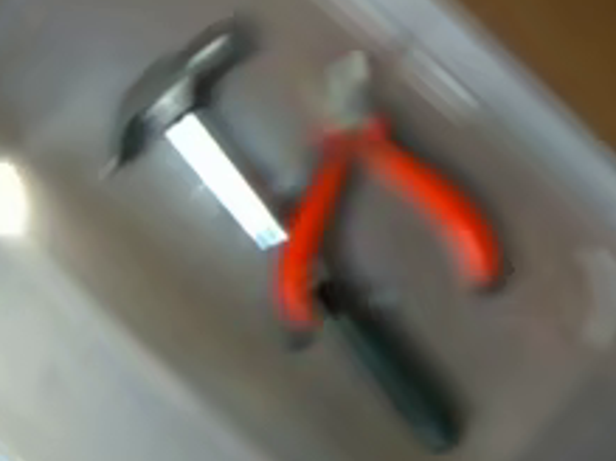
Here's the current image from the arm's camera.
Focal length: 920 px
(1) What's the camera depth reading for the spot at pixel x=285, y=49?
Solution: ~35.0 centimeters
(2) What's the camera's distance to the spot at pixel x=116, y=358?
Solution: ~37.6 centimeters
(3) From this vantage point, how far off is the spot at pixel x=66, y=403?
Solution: ~38.1 centimeters
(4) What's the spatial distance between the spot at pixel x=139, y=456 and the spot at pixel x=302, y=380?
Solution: ~7.4 centimeters
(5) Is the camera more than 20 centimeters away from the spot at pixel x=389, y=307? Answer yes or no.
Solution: Yes
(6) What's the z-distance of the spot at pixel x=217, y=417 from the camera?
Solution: ~37.4 centimeters
